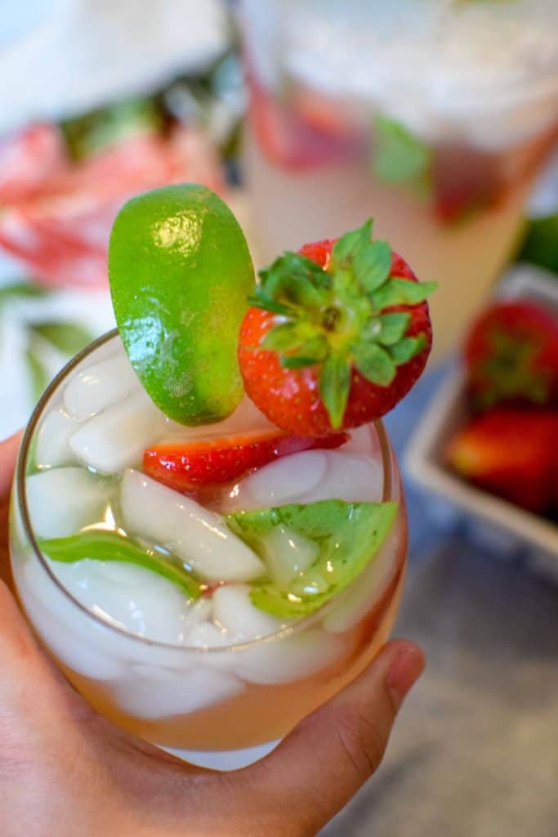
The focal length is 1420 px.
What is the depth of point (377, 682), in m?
0.323
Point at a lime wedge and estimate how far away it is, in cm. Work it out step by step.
Pixel: (182, 299)
Edges: (169, 186), (196, 422)
Apparent span = √((196 − 169)² + (422 − 186)²) = 238 px
True span ≈ 4.9 cm
Depth = focal length × true span / apparent span = 1420 × 4.9 / 238 = 29.2 cm
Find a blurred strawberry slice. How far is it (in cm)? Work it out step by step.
Pixel: (223, 456)
Edges: (145, 472), (345, 436)
Apparent span = √((345 − 145)² + (472 − 436)²) = 203 px
True span ≈ 4.4 cm
Depth = focal length × true span / apparent span = 1420 × 4.4 / 203 = 30.8 cm
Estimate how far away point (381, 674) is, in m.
0.325
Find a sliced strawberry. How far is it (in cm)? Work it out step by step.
Pixel: (334, 336)
Edges: (270, 419), (395, 253)
Apparent span = √((395 − 270)² + (419 − 253)²) = 208 px
True span ≈ 3.9 cm
Depth = focal length × true span / apparent span = 1420 × 3.9 / 208 = 26.6 cm
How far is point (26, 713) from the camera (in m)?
0.306
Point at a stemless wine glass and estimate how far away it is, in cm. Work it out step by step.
Pixel: (204, 673)
Edges: (16, 586), (361, 666)
Apparent span = √((361 − 16)² + (666 − 586)²) = 354 px
True span ≈ 7.5 cm
Depth = focal length × true span / apparent span = 1420 × 7.5 / 354 = 30.1 cm
